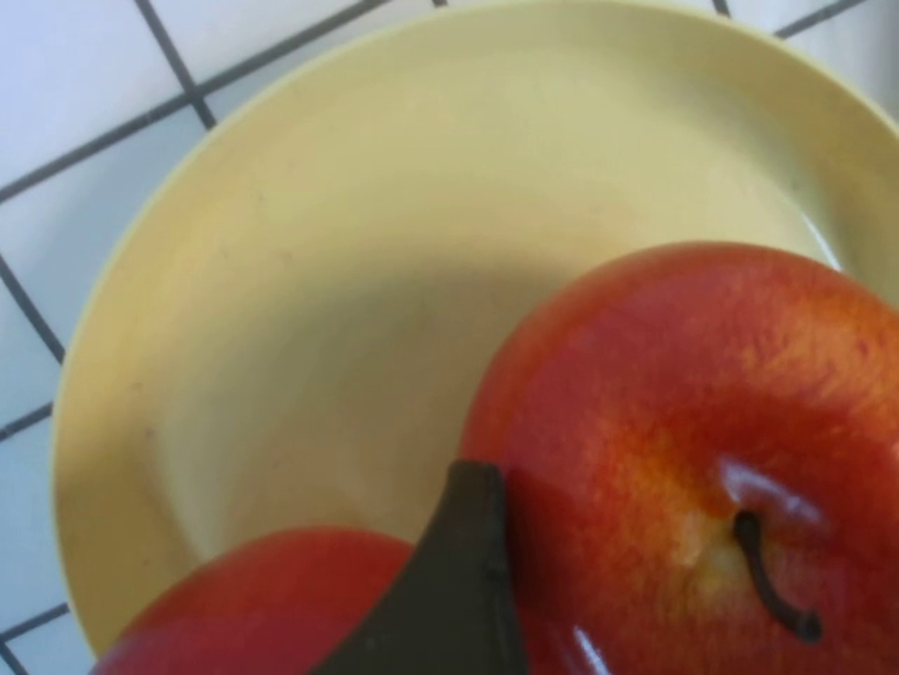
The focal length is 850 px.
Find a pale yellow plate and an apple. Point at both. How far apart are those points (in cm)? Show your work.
Pale yellow plate: pixel (301, 312), depth ≈ 18.7 cm
Apple: pixel (684, 421), depth ≈ 10.2 cm
Difference in the image plane ≈ 6.3 cm
Depth difference = 18.7 - 10.2 = 8.5 cm
Straight-line distance = √(difference in the image plane² + depth difference²) = √(6.3² + 8.5²) = 10.6 cm
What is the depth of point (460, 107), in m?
0.177
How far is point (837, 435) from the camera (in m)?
0.099
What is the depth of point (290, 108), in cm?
17.2
